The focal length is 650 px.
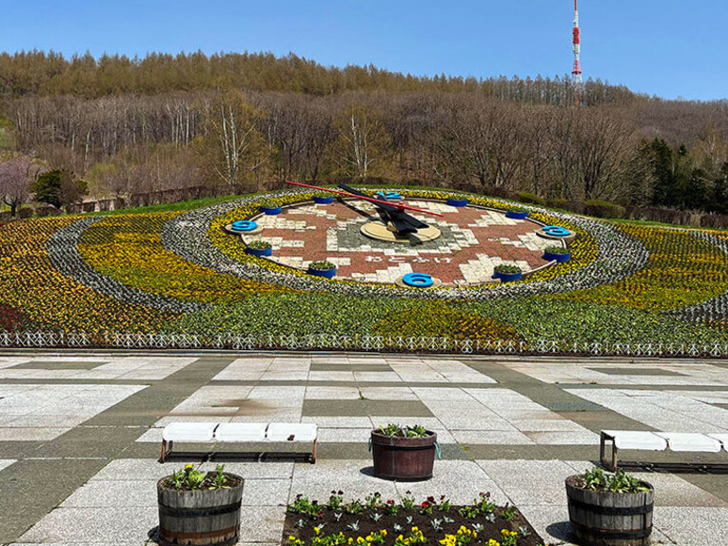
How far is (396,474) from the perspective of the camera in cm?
1005

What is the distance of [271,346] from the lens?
2545cm

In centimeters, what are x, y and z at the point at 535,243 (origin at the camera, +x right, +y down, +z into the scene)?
(1249, -216, 4746)

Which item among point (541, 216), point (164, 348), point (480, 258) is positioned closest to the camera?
point (164, 348)

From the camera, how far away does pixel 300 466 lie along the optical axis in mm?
10805

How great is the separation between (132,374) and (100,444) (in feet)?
27.1

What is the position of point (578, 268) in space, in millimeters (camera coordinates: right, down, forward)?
(13755, -273, 41694)

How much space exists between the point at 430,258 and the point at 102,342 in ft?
77.6

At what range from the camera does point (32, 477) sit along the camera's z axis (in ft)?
33.1

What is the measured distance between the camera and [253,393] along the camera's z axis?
16.9 metres

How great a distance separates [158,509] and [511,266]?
115 feet

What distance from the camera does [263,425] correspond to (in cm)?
1042

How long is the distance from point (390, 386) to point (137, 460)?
8.67m

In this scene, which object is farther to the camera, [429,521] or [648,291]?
[648,291]

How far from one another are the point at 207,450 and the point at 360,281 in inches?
1102

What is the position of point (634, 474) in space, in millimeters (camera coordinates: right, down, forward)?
(4490, 3354, 10815)

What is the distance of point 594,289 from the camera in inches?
1447

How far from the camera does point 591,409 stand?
52.5 feet

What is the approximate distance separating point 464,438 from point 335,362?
1065cm

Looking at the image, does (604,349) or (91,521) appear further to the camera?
(604,349)

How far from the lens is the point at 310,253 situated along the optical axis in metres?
43.5

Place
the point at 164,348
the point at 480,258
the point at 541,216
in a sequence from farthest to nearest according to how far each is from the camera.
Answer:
the point at 541,216 > the point at 480,258 > the point at 164,348

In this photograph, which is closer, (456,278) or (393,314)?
(393,314)
